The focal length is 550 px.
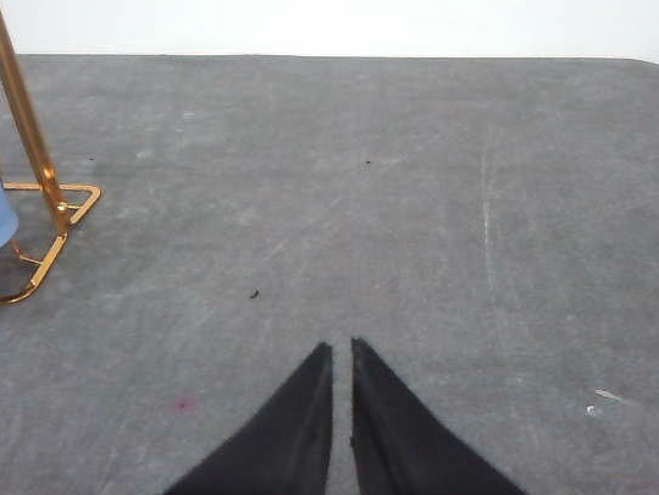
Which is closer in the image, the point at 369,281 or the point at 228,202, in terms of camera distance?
the point at 369,281

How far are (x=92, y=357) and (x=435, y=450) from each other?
0.238m

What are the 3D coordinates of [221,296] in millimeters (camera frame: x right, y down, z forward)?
(-61, 28, 314)

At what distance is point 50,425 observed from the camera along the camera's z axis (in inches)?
9.66

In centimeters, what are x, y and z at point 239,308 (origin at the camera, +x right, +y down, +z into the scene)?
(-4.9, 3.3, 30.6)

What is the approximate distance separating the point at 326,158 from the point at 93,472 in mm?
295

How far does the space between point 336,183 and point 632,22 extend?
1.547 feet

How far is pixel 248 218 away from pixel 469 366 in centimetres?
18.3

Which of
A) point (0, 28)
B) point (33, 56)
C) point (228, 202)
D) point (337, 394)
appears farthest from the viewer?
point (33, 56)

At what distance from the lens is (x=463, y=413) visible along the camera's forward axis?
0.250m

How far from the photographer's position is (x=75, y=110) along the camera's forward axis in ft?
1.746

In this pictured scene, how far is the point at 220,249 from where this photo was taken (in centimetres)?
35.0

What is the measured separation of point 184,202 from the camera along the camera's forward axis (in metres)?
0.397

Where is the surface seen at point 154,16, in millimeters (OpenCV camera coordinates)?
(-208, -275, 655)

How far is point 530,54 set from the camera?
2.190ft

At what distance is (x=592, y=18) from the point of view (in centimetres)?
64.1

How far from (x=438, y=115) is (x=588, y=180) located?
0.160 meters

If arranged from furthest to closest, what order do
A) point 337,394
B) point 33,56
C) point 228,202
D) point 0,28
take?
point 33,56 > point 228,202 > point 0,28 > point 337,394

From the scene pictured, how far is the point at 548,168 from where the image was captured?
438mm

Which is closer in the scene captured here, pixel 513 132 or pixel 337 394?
pixel 337 394

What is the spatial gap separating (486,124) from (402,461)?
0.476 metres

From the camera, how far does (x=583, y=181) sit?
1.382 feet

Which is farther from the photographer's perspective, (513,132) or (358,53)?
(358,53)
